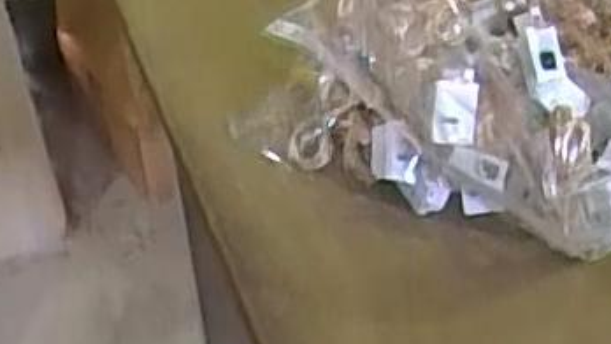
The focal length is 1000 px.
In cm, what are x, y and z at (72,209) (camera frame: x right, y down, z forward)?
(-33.2, 5.4, 143.2)

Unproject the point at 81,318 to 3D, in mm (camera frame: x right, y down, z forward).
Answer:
(-277, 181, 1249)

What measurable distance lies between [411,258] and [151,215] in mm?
988

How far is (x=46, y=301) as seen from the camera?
128.3 cm

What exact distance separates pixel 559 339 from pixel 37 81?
1.223 meters

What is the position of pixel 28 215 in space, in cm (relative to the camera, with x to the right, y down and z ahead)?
(-35.2, 5.5, 127.8)

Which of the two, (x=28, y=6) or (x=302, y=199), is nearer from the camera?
(x=302, y=199)

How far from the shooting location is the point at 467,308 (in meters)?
0.415

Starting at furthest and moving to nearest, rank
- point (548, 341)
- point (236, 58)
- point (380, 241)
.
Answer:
point (236, 58) → point (380, 241) → point (548, 341)

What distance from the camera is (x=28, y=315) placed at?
128.0cm

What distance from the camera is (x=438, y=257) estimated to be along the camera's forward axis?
1.432 ft

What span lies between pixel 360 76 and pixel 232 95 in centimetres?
8.2

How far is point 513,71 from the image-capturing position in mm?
435

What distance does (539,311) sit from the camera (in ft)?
1.352

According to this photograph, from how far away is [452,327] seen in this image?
407 mm

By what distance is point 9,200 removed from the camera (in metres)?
1.256

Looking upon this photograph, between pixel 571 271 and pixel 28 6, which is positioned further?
pixel 28 6

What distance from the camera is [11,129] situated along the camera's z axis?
47.96 inches

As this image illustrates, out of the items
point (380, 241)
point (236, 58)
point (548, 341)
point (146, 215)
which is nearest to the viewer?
point (548, 341)

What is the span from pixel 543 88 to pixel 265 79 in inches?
6.12

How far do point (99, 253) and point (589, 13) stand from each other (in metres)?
1.079

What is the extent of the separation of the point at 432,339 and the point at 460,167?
0.075m
